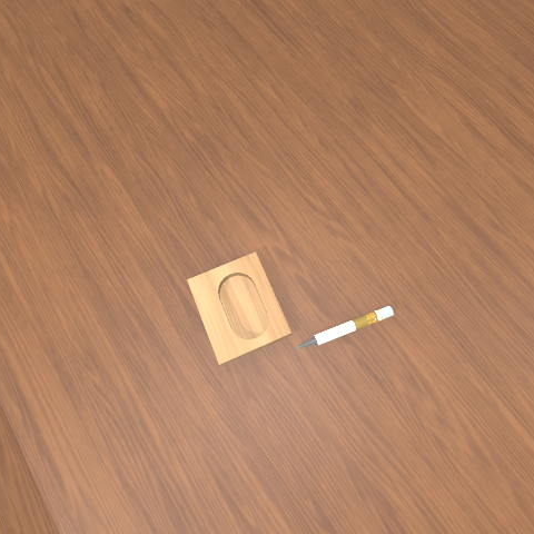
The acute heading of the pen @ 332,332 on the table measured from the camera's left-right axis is 21°.
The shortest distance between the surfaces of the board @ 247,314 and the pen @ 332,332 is 0.013 m.
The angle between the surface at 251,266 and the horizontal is 0°.
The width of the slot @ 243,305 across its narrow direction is 0.038 m.
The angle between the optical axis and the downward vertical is 19°.
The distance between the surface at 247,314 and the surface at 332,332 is 0.085 m.
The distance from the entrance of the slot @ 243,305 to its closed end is 0.010 m.
